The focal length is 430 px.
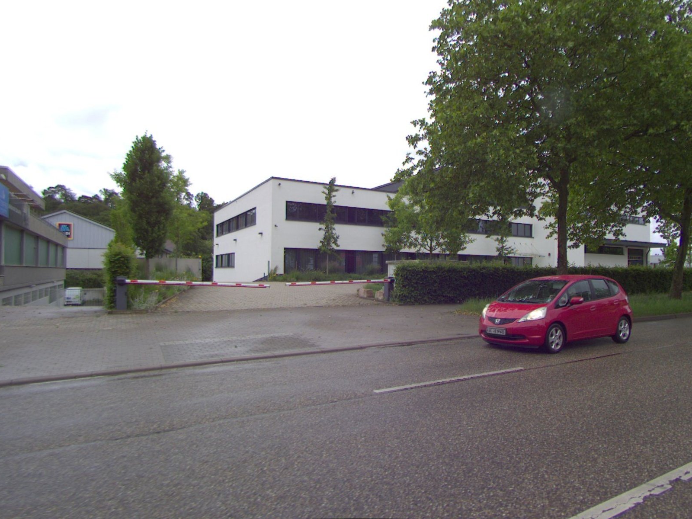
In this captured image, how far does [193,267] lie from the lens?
94.3 feet

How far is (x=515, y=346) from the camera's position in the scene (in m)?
8.77

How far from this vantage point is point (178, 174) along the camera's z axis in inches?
939

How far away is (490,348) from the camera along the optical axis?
8.46m

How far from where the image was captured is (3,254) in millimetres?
24208

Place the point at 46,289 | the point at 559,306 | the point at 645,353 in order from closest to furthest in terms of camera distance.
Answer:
the point at 645,353
the point at 559,306
the point at 46,289

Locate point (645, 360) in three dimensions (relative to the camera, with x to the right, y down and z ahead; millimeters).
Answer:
(5092, 1652, 7061)

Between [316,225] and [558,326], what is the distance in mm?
25274

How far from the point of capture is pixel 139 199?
1790 cm

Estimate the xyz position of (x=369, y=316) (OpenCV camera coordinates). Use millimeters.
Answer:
(710, 1675, 12934)

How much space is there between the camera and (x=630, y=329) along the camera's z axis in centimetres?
977

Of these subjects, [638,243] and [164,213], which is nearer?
[164,213]

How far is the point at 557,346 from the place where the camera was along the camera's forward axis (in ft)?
28.0

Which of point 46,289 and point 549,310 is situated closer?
point 549,310

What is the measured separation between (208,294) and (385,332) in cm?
1053

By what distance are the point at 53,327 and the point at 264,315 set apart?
5.24m

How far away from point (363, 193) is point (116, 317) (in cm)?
2481

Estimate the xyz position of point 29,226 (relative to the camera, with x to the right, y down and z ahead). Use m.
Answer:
(-20.95, -2.08, 28.98)

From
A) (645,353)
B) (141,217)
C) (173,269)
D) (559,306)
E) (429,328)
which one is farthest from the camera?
(173,269)

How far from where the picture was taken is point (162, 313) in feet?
42.7

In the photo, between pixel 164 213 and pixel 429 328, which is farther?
pixel 164 213

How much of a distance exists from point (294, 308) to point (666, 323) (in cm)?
1148

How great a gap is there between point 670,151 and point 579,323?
920cm
